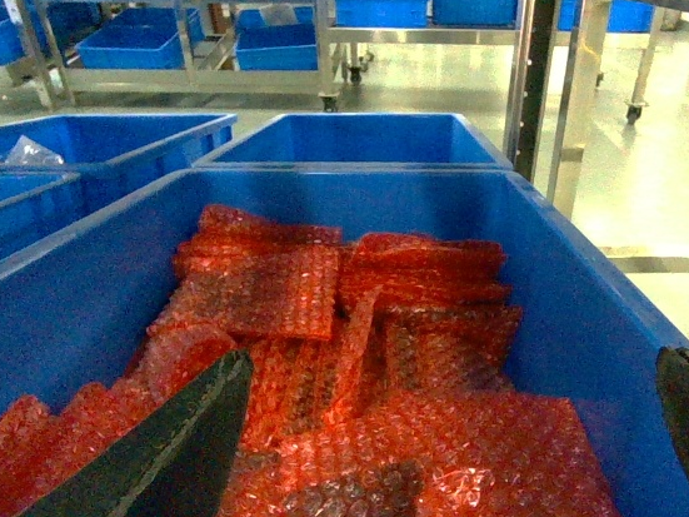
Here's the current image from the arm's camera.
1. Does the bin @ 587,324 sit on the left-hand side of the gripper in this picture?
No
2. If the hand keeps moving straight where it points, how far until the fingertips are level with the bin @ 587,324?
Roughly 5.8 inches ahead of the tips.
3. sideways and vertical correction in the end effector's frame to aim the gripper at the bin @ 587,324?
Go 3.6 inches to the right and 4.0 inches down.
